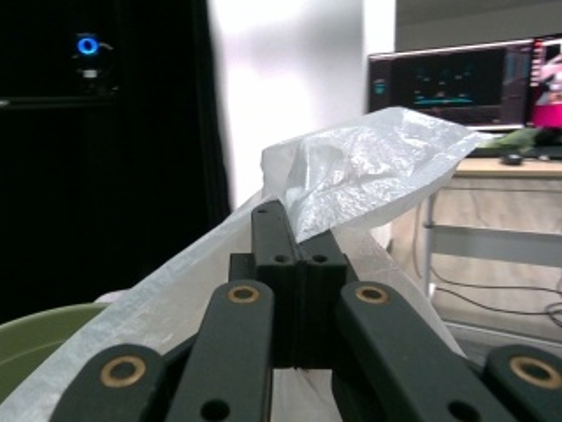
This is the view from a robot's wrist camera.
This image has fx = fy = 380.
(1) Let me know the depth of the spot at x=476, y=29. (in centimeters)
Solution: Its depth is about 524.4 centimeters.
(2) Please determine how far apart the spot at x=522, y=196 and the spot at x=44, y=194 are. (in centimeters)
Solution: Just about 372.9 centimeters.
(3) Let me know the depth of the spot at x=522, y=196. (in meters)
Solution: 3.546 meters from the camera.
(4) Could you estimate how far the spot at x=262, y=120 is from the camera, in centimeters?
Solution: That's 186.5 centimeters.
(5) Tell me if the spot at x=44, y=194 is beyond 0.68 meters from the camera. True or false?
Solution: true
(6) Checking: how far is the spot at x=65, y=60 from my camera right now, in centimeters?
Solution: Around 134.0 centimeters.
